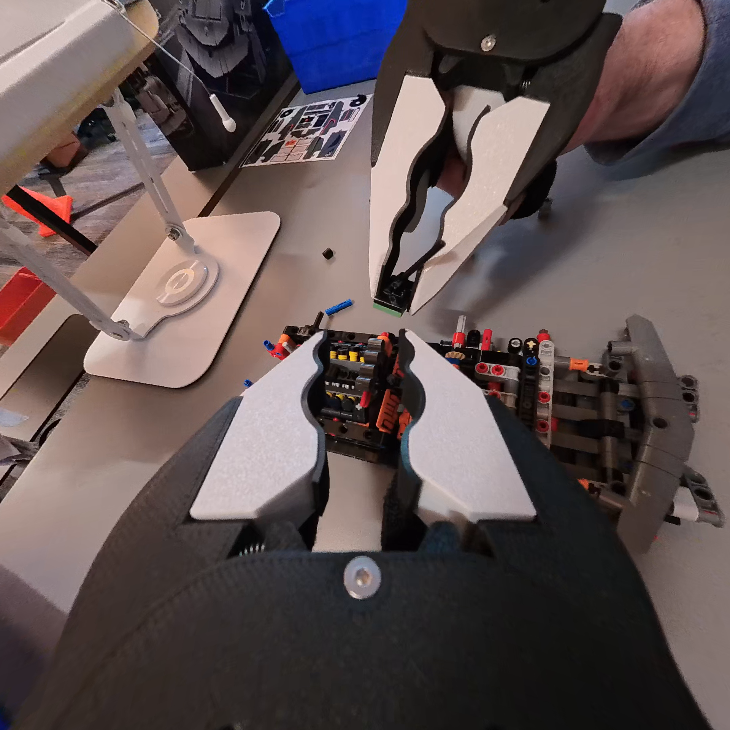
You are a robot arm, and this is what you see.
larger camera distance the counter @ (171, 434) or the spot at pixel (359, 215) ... spot at pixel (359, 215)
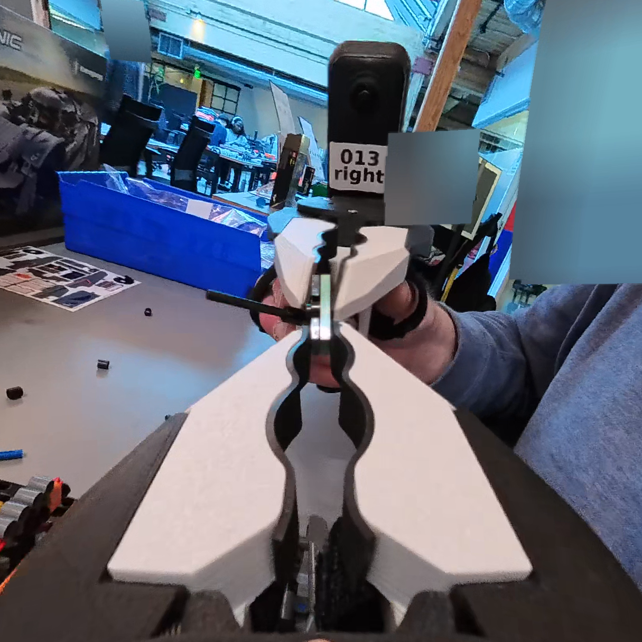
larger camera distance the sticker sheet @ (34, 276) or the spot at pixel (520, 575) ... sticker sheet @ (34, 276)
